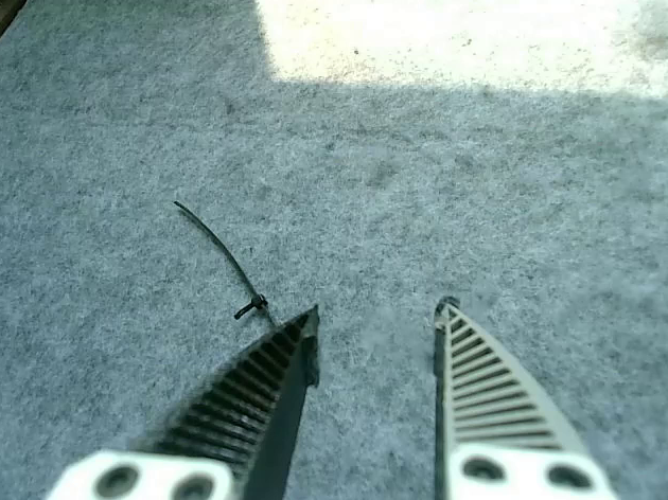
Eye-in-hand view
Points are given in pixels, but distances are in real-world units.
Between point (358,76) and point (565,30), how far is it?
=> Around 8.9 centimeters.
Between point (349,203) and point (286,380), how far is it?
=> Around 10.7 centimeters.
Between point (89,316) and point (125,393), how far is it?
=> Around 4.8 centimeters.
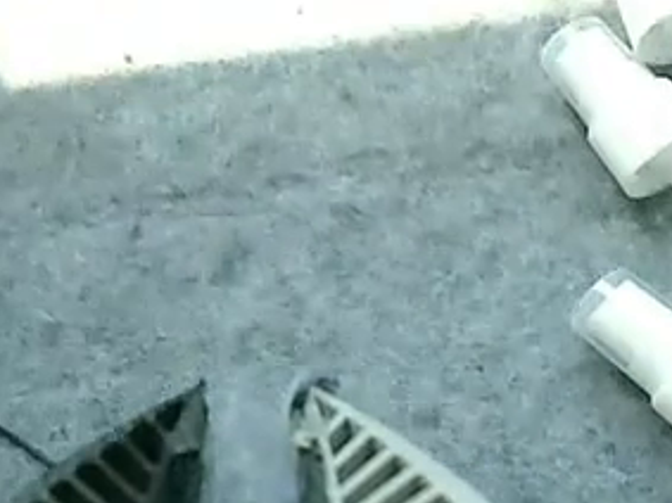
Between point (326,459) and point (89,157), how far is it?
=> Around 21.2 centimeters.
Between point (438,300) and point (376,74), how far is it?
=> Around 6.5 centimeters.
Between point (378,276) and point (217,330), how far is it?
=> Around 4.5 centimeters.
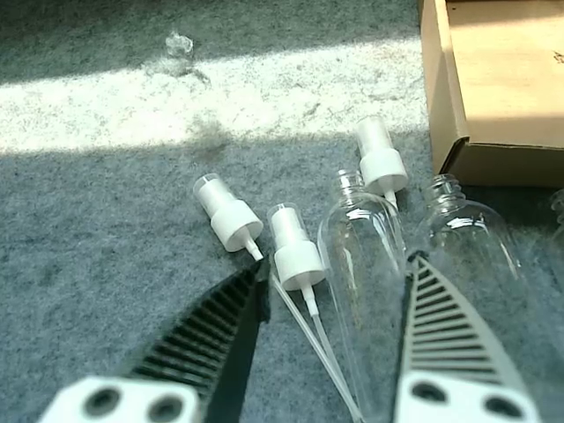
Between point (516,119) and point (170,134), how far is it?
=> Around 20.5 centimeters.
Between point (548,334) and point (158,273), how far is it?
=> Around 19.0 centimeters.
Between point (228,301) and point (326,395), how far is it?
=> Around 9.5 centimeters.
